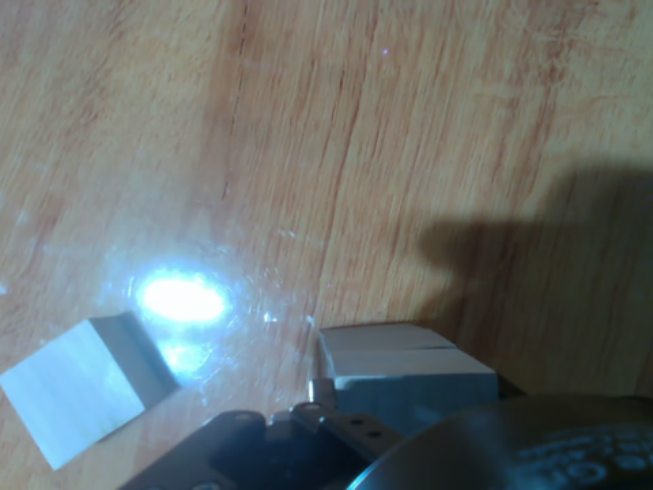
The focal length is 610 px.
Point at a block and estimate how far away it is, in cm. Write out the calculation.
Location: (95, 379)
Edges: (24, 424), (151, 341)
Size in pixels = √((151 − 24)² + (424 − 341)²) = 152 px
Real size ≈ 7.4 cm
Distance from the camera = focal length × real size ÷ size in pixels = 610 × 7.4 ÷ 152 = 29.7 cm
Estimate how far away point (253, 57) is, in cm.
34.1
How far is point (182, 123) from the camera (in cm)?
33.9
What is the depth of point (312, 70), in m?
0.342
